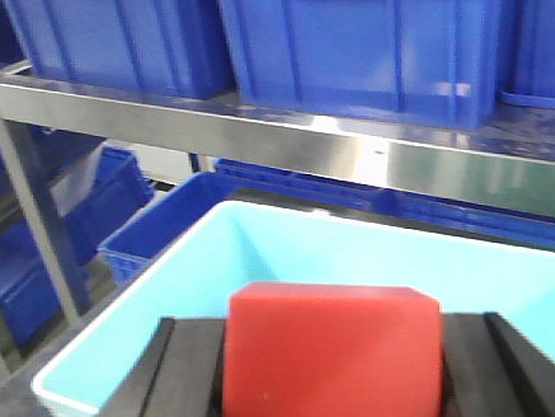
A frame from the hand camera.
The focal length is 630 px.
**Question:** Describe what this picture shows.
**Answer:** A red block-like object is between dark gripper fingers in front of a pale turquoise bin, with a metal shelf and blue plastic bins behind it.

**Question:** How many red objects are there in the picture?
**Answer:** Just one

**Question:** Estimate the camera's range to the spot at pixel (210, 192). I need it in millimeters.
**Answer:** 1402 mm.

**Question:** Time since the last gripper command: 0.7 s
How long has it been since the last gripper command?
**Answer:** 0.7 s

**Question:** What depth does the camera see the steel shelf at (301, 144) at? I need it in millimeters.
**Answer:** 718 mm.

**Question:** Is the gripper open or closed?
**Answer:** The gripper's jaws are apart, with a red object between them.

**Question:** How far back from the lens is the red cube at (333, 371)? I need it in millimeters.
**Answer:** 99 mm.

